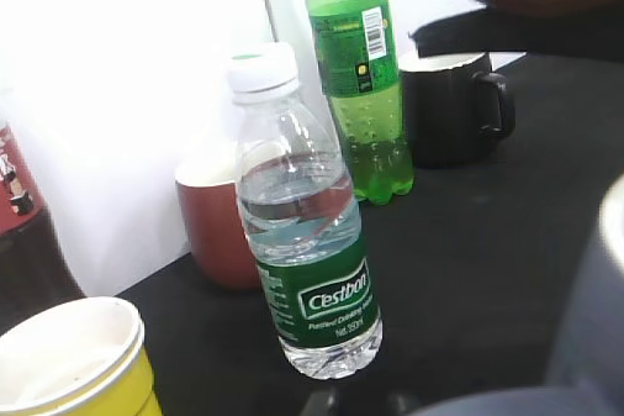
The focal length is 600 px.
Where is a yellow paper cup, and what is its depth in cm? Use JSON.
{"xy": [72, 407], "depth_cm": 22.6}
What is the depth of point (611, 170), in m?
0.440
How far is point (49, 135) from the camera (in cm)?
38.1
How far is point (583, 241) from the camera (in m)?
0.373
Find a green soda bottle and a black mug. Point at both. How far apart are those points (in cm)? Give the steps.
Green soda bottle: at (361, 99), depth ~ 43.1 cm
Black mug: at (454, 103), depth ~ 47.2 cm
Difference in the image plane ~ 7.3 cm
Depth difference = 47.2 - 43.1 = 4.1 cm
Total distance = sqrt(difference in the image plane**2 + depth difference**2) = sqrt(7.3**2 + 4.1**2) = 8.4 cm
